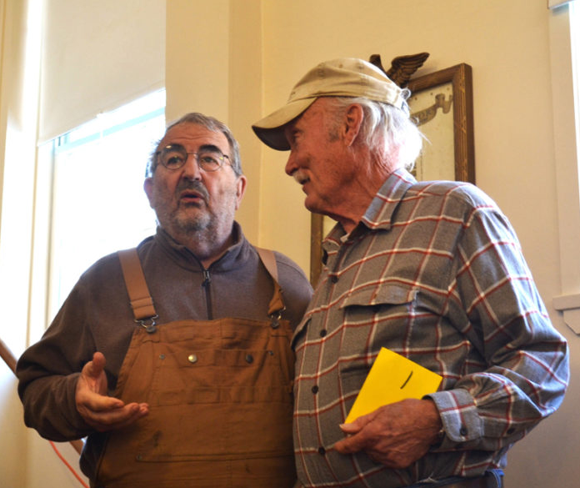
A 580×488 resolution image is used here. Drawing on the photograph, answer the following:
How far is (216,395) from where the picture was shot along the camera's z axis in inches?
74.1

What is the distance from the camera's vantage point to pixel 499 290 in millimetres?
1478

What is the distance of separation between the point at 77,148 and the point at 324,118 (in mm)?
2993

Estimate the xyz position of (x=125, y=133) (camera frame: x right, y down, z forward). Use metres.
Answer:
(-0.88, -0.59, 4.21)

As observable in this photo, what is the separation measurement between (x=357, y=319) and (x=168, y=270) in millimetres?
685

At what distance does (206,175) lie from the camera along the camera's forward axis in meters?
2.25

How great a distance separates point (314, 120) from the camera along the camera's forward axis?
1.91 metres

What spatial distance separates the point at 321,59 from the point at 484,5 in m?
0.77

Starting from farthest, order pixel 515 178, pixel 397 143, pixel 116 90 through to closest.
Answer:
pixel 116 90
pixel 515 178
pixel 397 143

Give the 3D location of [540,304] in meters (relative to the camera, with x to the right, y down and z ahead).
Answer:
(0.48, 0.12, 1.53)

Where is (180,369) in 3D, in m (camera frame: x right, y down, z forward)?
(-0.26, 0.30, 1.90)

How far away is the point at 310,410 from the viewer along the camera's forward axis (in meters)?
1.66

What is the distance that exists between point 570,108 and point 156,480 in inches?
57.4

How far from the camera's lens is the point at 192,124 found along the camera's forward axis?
2.32 meters

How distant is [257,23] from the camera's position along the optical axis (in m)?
3.35

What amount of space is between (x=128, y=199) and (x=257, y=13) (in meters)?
1.35

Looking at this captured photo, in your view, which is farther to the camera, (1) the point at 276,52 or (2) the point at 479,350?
(1) the point at 276,52

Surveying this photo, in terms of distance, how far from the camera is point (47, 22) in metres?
4.88

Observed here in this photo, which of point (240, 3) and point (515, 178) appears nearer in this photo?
point (515, 178)

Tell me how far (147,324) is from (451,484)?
87 cm

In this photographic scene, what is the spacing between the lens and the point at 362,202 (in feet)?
6.08

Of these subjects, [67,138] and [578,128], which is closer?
[578,128]

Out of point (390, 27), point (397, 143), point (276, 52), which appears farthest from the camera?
point (276, 52)
